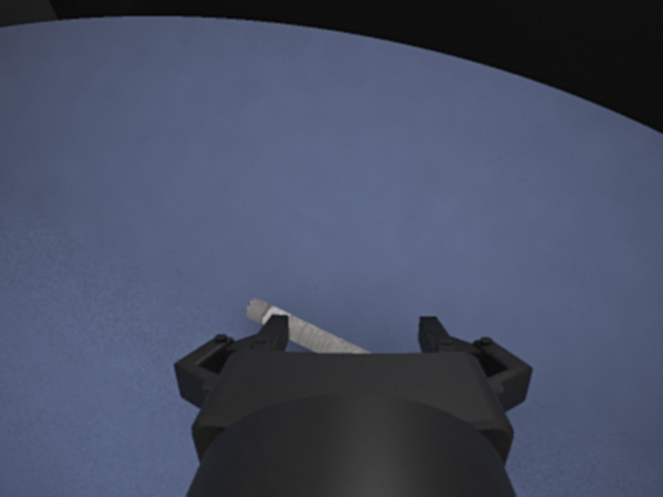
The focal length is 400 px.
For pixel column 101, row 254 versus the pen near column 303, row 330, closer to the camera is the pen near column 303, row 330.
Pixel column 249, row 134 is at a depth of 0.25 metres.
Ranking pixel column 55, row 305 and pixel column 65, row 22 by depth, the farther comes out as pixel column 65, row 22.
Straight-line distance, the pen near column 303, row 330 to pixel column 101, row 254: 0.14 metres.
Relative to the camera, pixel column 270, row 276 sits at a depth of 0.20 metres.
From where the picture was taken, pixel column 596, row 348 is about 0.17 metres away.
